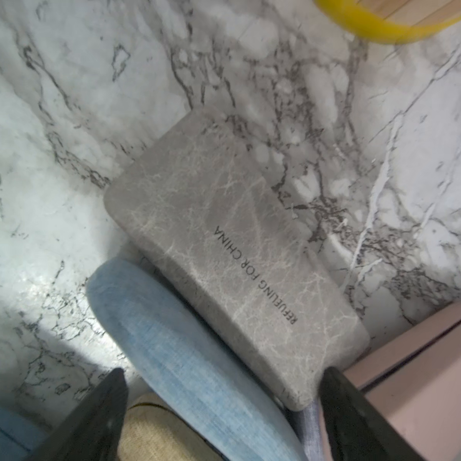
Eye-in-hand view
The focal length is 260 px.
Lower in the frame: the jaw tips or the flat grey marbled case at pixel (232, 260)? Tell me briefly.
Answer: The jaw tips are lower in the frame.
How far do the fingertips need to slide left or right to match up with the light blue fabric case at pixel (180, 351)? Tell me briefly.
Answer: 1.5 centimeters to the left, more or less.
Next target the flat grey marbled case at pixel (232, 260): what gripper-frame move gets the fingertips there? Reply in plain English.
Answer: Should be 0.8 centimeters to the right, 2.0 centimeters up and 4.5 centimeters forward.
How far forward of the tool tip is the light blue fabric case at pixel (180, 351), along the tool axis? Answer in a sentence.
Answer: I'd say 1.1 centimeters.
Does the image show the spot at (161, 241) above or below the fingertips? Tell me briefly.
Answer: In the image, the spot at (161, 241) is above the fingertips.
